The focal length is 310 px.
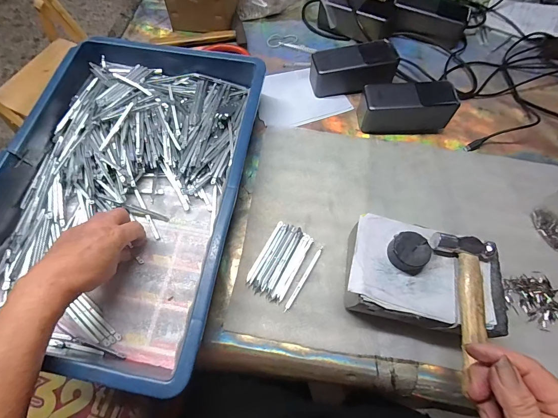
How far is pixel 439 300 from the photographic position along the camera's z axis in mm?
334

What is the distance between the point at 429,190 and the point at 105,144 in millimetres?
453

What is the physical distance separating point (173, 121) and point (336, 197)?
254mm

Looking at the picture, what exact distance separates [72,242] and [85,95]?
24.9 centimetres

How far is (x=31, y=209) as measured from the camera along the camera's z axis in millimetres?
379

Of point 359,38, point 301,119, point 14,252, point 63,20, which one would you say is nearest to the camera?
point 14,252

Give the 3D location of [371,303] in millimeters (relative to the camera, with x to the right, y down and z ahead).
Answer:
(94, 98, 329)

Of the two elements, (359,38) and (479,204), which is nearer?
(479,204)

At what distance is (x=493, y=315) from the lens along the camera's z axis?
32.7cm

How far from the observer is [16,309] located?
243 millimetres

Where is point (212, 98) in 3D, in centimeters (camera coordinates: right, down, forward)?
(-9.9, -16.4, 45.9)

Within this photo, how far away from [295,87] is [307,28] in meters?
0.15

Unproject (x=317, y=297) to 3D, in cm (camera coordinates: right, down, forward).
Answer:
(4.6, 10.8, 38.5)

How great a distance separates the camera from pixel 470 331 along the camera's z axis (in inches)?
12.19

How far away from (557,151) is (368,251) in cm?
37.2

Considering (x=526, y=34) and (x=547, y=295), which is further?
(x=526, y=34)

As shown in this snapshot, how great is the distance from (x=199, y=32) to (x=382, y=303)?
1.785 feet

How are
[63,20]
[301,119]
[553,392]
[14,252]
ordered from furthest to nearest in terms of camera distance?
[63,20]
[301,119]
[14,252]
[553,392]

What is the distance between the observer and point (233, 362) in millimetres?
362

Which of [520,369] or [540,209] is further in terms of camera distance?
[540,209]

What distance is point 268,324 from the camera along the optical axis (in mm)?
370

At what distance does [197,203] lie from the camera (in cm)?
42.1

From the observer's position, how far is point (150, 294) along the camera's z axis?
0.37 metres
